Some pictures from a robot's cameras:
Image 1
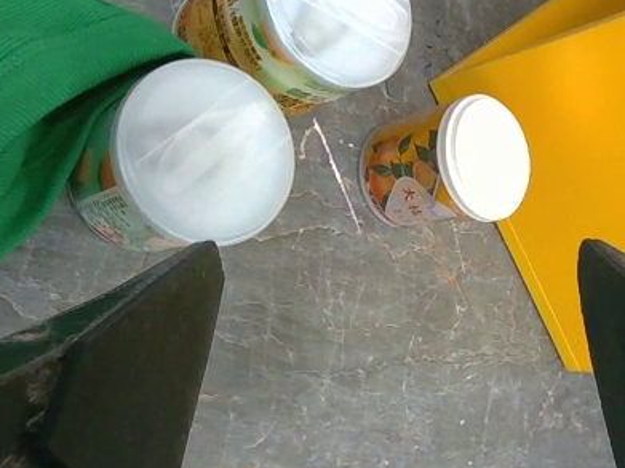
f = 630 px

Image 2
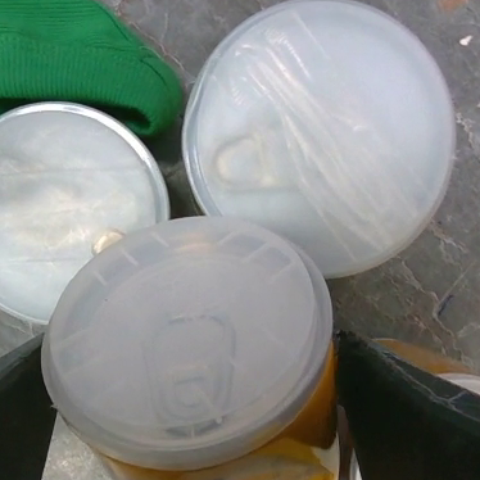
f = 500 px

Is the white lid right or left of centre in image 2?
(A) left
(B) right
(B)
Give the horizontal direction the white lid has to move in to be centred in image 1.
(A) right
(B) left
(A)
